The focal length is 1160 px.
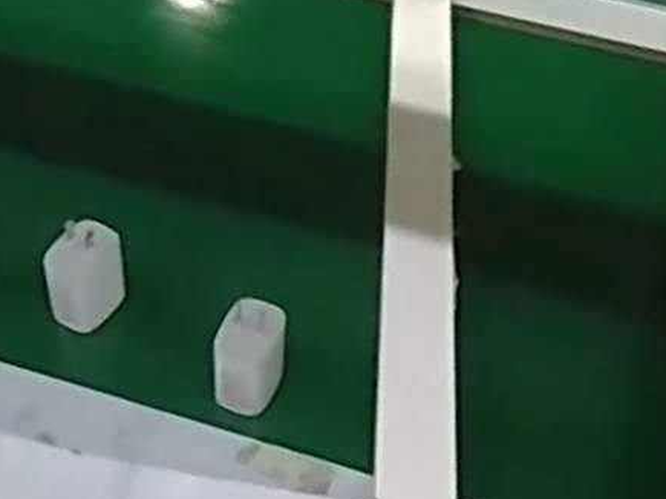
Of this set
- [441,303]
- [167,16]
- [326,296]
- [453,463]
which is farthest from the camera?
[167,16]

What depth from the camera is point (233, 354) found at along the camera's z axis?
586 millimetres

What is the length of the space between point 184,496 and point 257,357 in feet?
0.284

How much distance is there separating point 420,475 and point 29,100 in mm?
399

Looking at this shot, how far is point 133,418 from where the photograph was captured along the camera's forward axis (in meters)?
0.591

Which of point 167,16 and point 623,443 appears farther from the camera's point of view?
point 167,16

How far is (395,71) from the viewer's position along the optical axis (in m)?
0.757

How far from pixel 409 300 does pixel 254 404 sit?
0.102 m

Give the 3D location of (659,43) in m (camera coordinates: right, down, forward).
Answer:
(0.230, -0.145, 0.836)

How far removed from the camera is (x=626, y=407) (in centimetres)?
68.2

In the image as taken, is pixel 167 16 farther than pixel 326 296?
Yes

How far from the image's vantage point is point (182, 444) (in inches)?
22.94

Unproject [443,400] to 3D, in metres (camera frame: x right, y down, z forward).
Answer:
(0.055, 0.075, 0.577)

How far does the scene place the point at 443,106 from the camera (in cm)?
73.2

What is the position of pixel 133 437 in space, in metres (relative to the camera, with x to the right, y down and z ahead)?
(-0.102, 0.096, 0.582)

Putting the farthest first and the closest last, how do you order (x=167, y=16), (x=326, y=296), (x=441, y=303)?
(x=167, y=16)
(x=326, y=296)
(x=441, y=303)

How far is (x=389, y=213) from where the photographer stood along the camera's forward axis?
2.219ft

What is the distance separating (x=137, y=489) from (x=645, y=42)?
50.5 centimetres

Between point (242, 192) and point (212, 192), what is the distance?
0.021 metres

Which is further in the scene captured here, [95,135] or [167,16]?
[167,16]

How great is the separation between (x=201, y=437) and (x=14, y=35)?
898 mm

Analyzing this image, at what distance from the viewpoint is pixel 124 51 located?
149.7 centimetres

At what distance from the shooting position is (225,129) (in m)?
0.788
